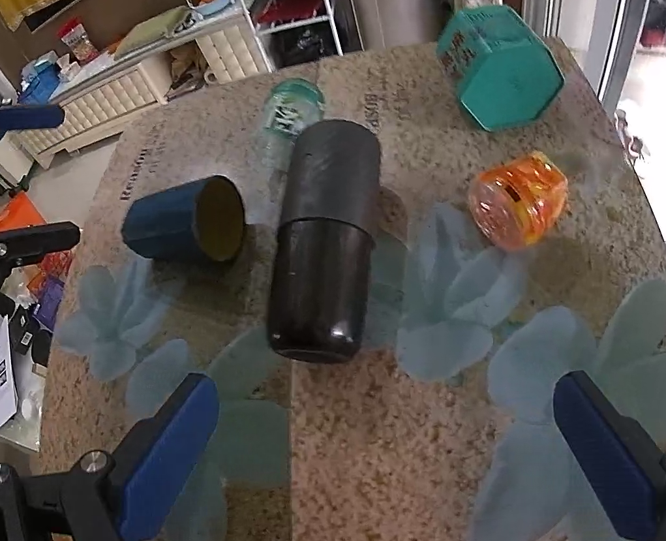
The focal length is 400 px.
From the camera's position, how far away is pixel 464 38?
0.994 ft

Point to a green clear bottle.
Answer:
[291, 117]

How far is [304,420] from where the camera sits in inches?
11.08

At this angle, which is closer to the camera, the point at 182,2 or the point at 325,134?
the point at 325,134

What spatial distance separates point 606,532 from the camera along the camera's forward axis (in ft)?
0.595

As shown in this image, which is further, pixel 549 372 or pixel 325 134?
pixel 325 134

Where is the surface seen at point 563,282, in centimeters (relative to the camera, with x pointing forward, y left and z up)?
(27.1, -17.6, -1.0)

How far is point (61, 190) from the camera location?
75.54 inches

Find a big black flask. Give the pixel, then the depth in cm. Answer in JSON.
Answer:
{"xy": [323, 241], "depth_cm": 26.3}

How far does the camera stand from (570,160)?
0.316 m

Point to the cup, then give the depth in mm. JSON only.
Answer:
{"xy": [183, 222], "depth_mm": 311}

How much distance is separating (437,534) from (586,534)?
10.5cm

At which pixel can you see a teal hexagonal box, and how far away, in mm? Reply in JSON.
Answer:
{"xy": [499, 75], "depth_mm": 294}

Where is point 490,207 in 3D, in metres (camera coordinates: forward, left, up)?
(0.269, -0.113, 0.045)

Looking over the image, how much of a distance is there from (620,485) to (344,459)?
0.222 metres

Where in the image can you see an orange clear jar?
(519, 199)

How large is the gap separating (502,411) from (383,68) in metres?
0.395

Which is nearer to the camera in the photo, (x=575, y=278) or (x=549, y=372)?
(x=549, y=372)

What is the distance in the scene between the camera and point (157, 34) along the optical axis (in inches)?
56.11

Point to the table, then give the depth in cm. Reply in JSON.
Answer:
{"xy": [418, 502], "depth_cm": 23.4}

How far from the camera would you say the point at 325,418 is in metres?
0.278

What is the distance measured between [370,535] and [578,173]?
1.136ft

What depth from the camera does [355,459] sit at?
0.258m
